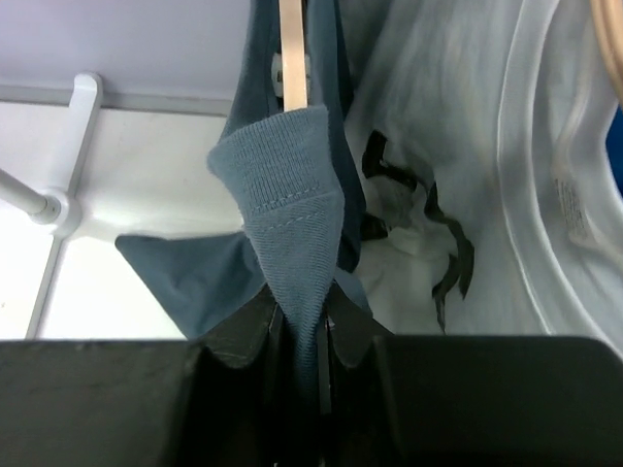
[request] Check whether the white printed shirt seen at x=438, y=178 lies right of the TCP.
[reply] yes
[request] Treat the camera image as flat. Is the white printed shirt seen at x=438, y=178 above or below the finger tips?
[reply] above
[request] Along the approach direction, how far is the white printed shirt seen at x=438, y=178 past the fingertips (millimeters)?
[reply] roughly 111 mm
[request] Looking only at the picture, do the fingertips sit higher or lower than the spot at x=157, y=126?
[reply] lower
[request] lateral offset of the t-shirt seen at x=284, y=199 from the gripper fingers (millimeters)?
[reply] 4 mm left
